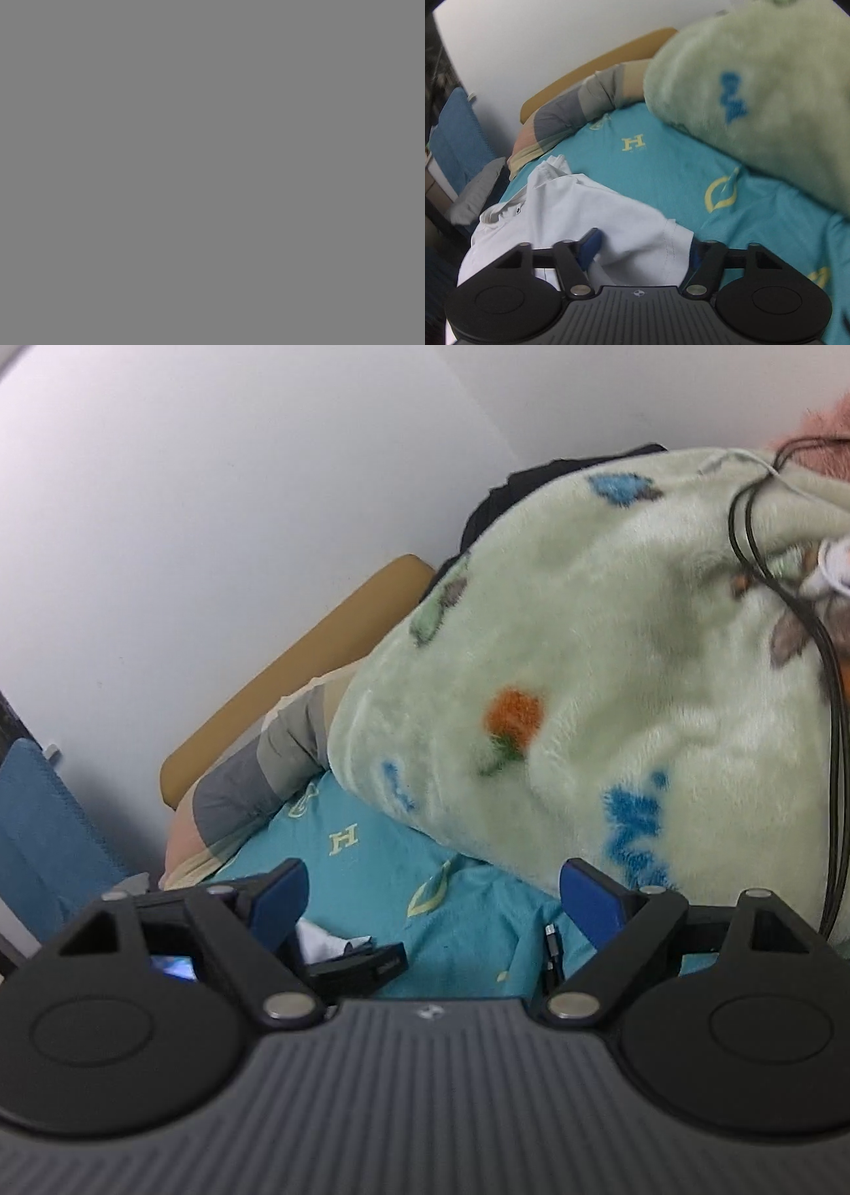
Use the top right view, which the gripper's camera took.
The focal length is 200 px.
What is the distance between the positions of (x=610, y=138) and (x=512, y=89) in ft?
2.710

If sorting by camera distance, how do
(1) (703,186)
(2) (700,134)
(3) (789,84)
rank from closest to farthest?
(3) (789,84) → (1) (703,186) → (2) (700,134)

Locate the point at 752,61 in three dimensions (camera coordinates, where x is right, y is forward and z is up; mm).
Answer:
(98, 125, 105)

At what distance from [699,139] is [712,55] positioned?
130 millimetres

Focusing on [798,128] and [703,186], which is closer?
[798,128]

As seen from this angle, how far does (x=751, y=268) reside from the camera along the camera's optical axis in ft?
0.224

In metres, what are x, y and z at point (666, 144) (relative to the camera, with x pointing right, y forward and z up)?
(0.041, 0.293, 0.059)

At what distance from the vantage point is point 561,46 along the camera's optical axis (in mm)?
707

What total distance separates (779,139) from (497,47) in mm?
1193

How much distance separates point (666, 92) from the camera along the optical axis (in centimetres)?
23.1

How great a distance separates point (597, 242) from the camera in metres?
0.128

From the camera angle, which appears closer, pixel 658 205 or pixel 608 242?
pixel 608 242

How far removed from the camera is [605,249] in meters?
0.136

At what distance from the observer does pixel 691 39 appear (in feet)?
0.594

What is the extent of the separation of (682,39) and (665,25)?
2.407 ft

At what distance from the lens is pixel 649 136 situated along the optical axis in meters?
0.332

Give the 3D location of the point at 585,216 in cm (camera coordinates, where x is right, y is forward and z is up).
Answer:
(-4.4, 15.4, -2.6)

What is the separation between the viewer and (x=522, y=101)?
32.82 inches

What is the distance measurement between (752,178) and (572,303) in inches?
8.36

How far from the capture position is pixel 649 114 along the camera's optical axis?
1.322ft

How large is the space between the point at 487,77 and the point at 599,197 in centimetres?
113.7

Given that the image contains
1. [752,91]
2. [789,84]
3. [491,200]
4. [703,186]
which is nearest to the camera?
[789,84]

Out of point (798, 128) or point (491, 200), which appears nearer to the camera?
point (798, 128)
